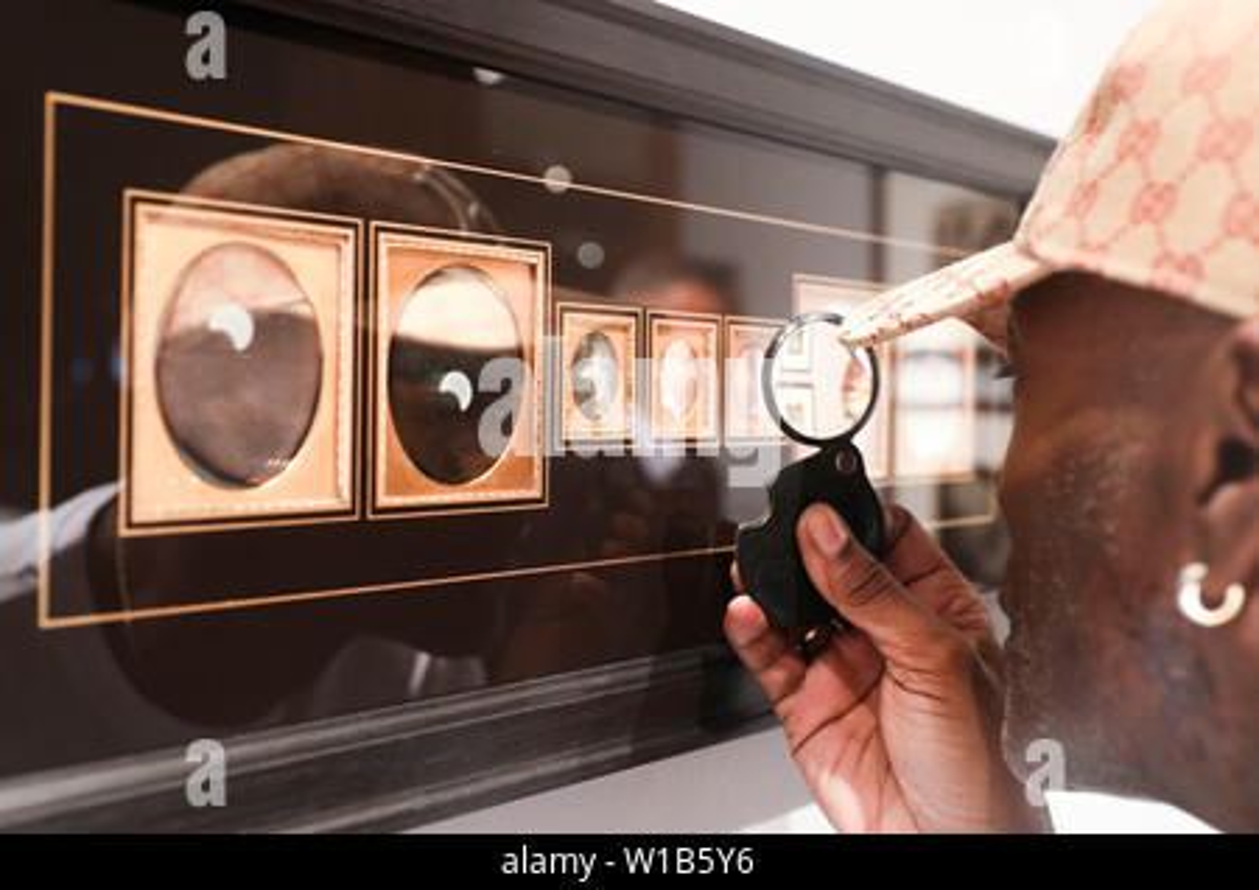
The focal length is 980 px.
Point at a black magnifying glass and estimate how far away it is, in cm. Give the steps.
Pixel: (829, 477)
Endpoints: (790, 628), (832, 314)
Span in pixels = sqrt((832 - 790)^2 + (628 - 314)^2) = 317 px
Physical span: about 10.4 cm
Distance = focal length * physical span / span in pixels = 980 * 10.4 / 317 = 32.2 cm
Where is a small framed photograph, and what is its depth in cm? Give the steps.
Pixel: (236, 365)
Endpoints: (236, 524), (239, 205)
Span in pixels = sqrt((239 - 236)^2 + (524 - 205)^2) = 319 px
Physical span: about 7.9 cm
Distance = focal length * physical span / span in pixels = 980 * 7.9 / 319 = 24.3 cm
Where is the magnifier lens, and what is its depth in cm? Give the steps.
Pixel: (821, 382)
Endpoints: (809, 323), (832, 438)
Span in pixels = sqrt((832 - 809)^2 + (438 - 323)^2) = 117 px
Physical span: about 3.9 cm
Distance = focal length * physical span / span in pixels = 980 * 3.9 / 117 = 32.7 cm
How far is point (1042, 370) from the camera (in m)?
0.27
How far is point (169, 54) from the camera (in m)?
0.23
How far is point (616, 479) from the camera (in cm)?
30.1
